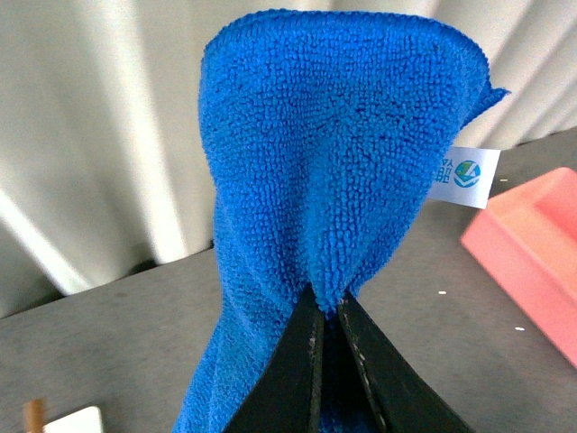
- am i right that point (392,400) is further from camera than point (493,406)
- no
- How much distance separates the camera from point (69,400) (mm)? Reply in plain English.
- I'd say 443 mm.
- How far does point (375,328) lie from the point of view of this shot (mm)? Reply in plain English.
- 79 mm from the camera.
- How long would a straight line from point (368,336) to point (392,400) be (mm)? Reply in plain English.
- Roughly 17 mm.
